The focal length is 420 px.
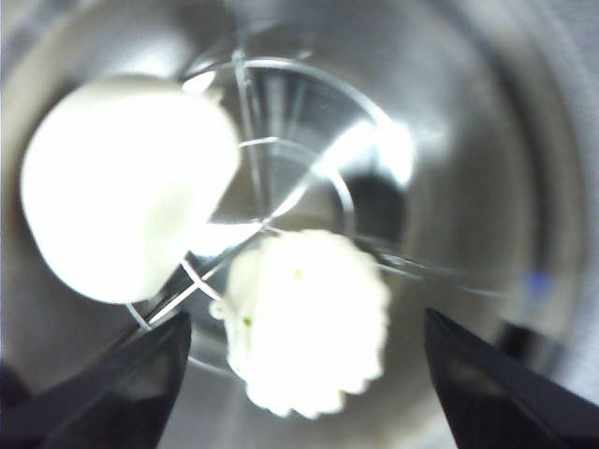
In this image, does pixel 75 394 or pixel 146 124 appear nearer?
pixel 75 394

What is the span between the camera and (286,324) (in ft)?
0.423

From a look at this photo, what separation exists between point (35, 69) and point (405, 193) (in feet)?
0.503

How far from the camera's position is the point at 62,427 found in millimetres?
69

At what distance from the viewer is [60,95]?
0.138 m

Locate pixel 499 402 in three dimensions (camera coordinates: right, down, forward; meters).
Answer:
(0.037, 0.035, 0.083)

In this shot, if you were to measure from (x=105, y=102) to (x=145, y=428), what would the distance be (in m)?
0.084

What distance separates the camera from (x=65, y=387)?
3.22 inches

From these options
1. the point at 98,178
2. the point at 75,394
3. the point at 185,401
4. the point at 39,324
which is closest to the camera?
the point at 75,394

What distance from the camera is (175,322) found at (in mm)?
113

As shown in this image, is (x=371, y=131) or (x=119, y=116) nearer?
(x=119, y=116)

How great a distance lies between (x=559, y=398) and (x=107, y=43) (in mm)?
159

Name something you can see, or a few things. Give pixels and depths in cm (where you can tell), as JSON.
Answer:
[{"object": "ridged bun", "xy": [308, 321]}, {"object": "smooth bun", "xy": [126, 187], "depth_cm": 11.5}]

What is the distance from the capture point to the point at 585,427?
0.068m

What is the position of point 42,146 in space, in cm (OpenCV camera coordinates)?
(-7.1, -2.1, 11.3)

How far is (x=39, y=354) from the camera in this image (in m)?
0.137

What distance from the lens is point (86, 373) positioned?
3.43 inches

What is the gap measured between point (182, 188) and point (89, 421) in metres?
0.069
